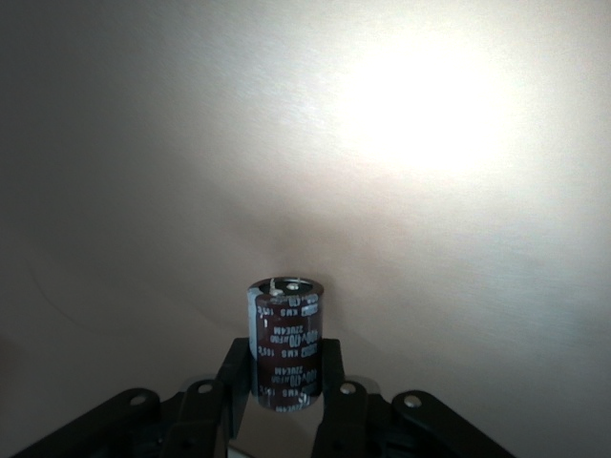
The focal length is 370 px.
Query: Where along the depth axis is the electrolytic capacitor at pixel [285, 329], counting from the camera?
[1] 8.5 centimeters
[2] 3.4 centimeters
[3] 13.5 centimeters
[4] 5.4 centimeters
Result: [3]
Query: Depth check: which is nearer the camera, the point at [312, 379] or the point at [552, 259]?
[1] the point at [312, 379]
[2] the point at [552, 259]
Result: [1]
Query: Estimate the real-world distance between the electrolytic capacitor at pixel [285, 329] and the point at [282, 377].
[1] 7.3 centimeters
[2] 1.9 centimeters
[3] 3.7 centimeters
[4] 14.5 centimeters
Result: [2]
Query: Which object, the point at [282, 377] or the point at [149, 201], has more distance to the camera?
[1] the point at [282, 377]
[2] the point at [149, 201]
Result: [2]
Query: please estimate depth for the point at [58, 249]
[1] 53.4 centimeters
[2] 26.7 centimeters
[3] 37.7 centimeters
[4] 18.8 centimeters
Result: [4]
